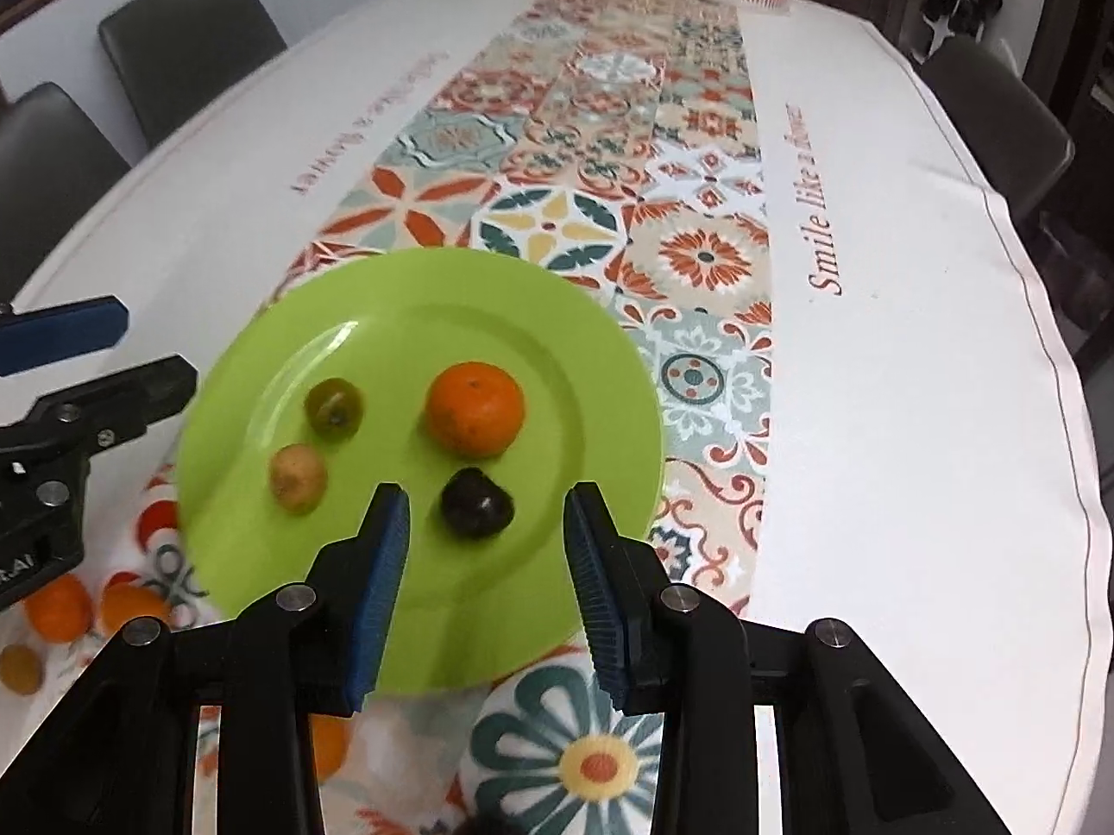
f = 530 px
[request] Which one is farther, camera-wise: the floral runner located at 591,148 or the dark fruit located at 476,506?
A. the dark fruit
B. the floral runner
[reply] B
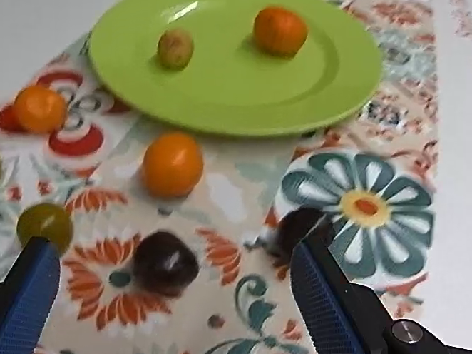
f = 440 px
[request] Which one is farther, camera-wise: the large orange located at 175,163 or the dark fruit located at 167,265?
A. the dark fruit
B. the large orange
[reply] B
